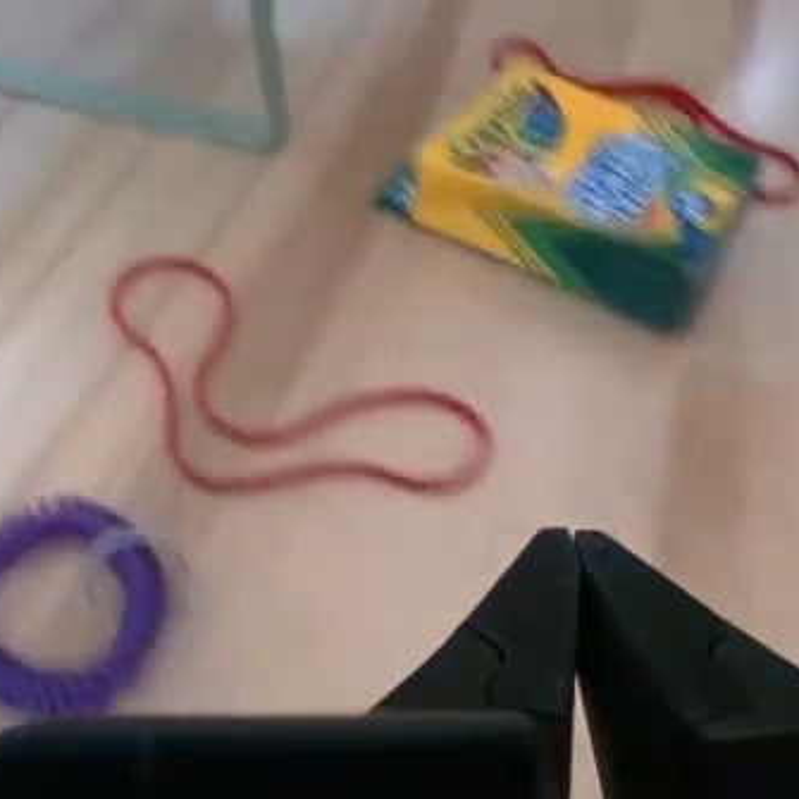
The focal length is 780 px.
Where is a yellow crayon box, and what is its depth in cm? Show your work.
Pixel: (564, 180)
Opposite edges: (446, 126), (719, 246)
Apparent span = sqrt((719 - 446)^2 + (246 - 126)^2) = 298 px
Actual span ≈ 9.8 cm
Depth = focal length * actual span / apparent span = 780 * 9.8 / 298 = 25.7 cm
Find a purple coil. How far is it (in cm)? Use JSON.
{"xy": [46, 692], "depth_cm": 16.5}
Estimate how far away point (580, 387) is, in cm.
23.2
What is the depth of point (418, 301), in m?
0.245
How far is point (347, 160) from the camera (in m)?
0.281
